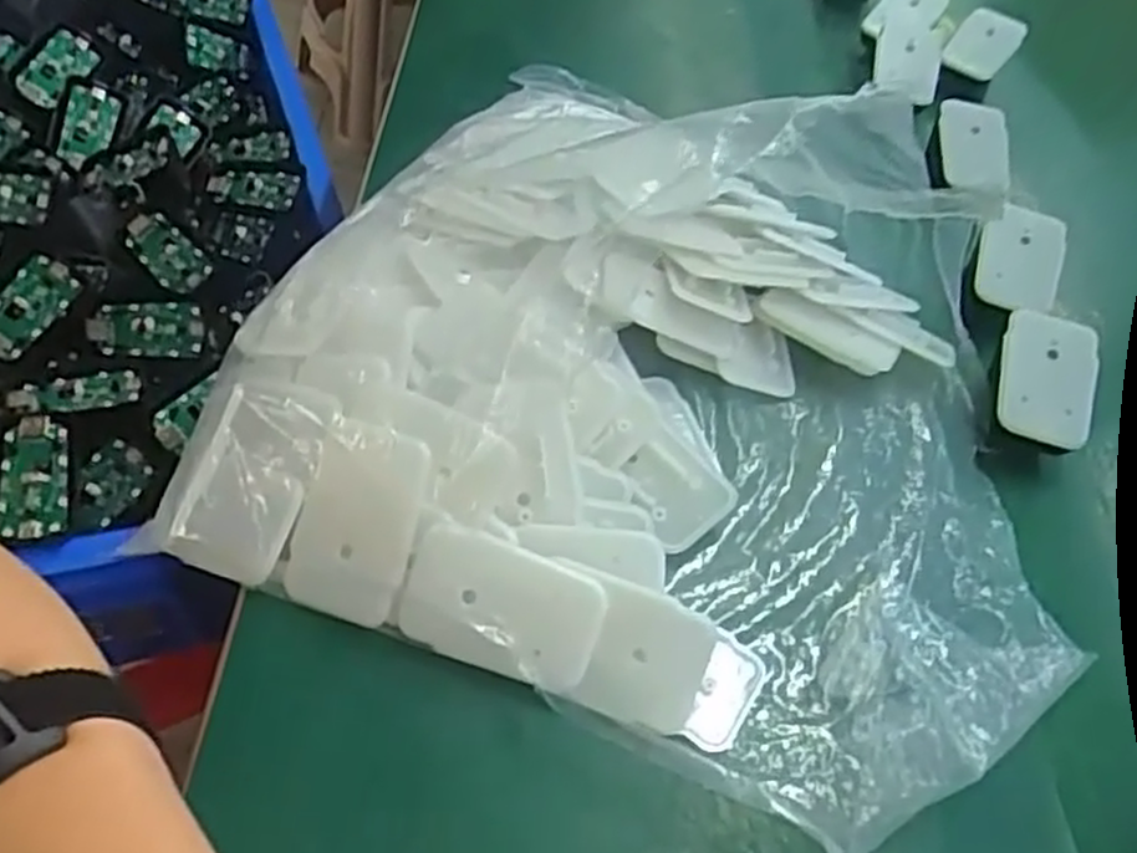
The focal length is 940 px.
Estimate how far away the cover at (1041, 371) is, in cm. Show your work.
Endpoints: (1046, 313), (1046, 445)
Real size ≈ 6.2 cm
Size in the image = 445 - 313 = 132 px
Distance from the camera = focal length · real size / size in the image = 940 · 6.2 / 132 = 44.2 cm
